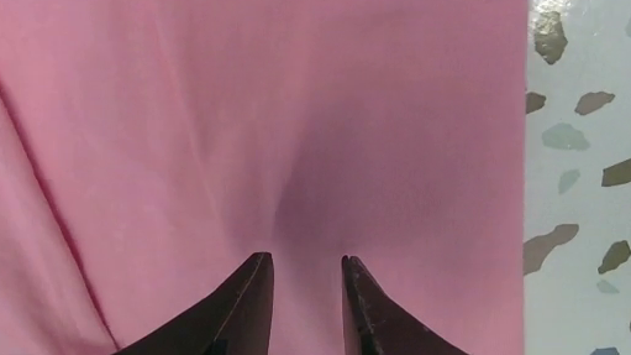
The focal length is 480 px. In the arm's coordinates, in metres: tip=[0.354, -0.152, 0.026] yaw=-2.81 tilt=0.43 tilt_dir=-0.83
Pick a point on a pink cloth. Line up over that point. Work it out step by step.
Pink cloth: at (189, 77)
Spot straight below the gripper: (317, 233)
Offset right in the image ≈ -0.039 m
Offset up in the image ≈ 0.052 m
Image right, in the arm's axes = (cos(yaw), sin(yaw)) = (cos(-2.81), sin(-2.81)) = (-0.946, -0.326)
Image up, in the arm's axes = (-sin(yaw), cos(yaw)) = (0.326, -0.946)
Move = offset right × image right + offset up × image up = -0.039 × (-0.946, -0.326) + 0.052 × (0.326, -0.946) = (0.054, -0.036) m
Goal = tip + move = (0.354, -0.152) + (0.054, -0.036) = (0.408, -0.188) m
Length of the move = √(0.054² + (-0.036)²) = 0.065 m
Already lined up (within 0.02 m)? 0.065 ≥ 0.02, so no
